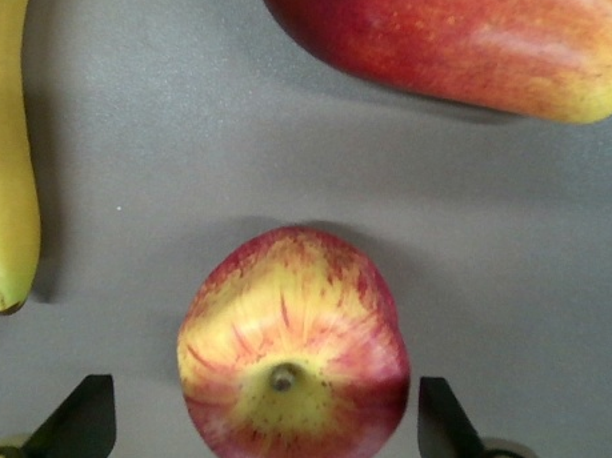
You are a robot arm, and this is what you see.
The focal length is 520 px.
### Lateral offset, tool tip to the apple?
Right by 4.8 centimeters

